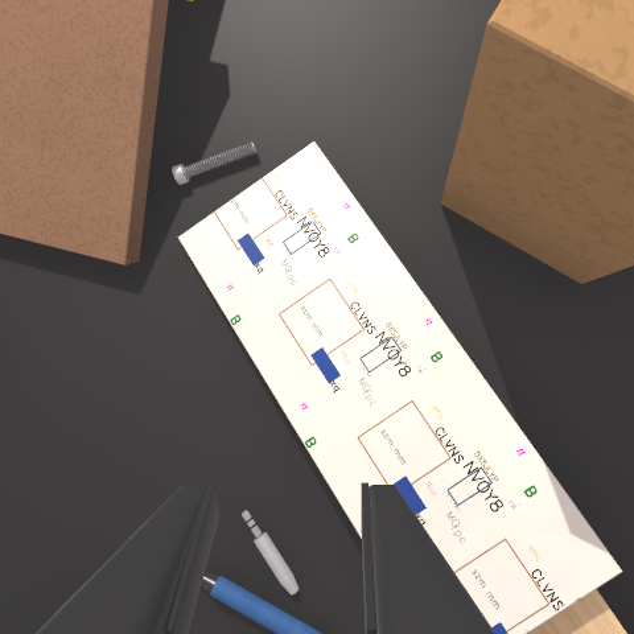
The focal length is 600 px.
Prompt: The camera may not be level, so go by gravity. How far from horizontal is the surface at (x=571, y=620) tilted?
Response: 0 degrees

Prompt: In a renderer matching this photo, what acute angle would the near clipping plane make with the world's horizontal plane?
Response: 9 degrees

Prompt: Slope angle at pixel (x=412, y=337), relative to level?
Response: 8 degrees

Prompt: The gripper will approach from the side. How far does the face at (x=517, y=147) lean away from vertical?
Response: 0 degrees

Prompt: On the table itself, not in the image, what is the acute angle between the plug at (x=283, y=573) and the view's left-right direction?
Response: 56 degrees

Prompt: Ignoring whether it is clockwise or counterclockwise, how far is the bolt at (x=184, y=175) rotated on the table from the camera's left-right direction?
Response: 19 degrees

